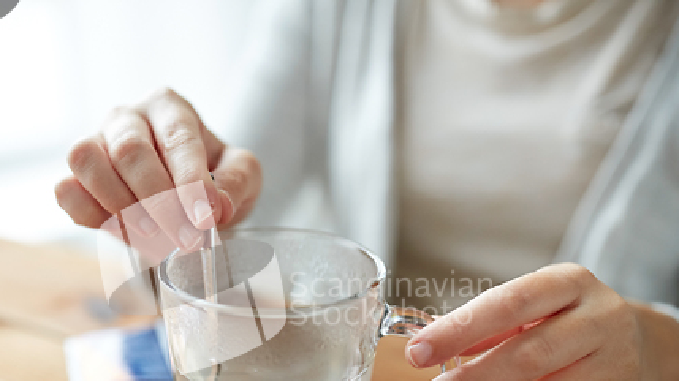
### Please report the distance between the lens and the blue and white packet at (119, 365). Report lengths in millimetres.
434

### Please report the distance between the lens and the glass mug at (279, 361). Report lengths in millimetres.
327

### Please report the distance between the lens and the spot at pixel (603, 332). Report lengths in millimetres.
341

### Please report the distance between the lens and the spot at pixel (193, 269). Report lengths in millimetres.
353

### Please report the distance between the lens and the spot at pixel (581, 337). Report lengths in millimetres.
335

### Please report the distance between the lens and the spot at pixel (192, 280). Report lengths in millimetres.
352

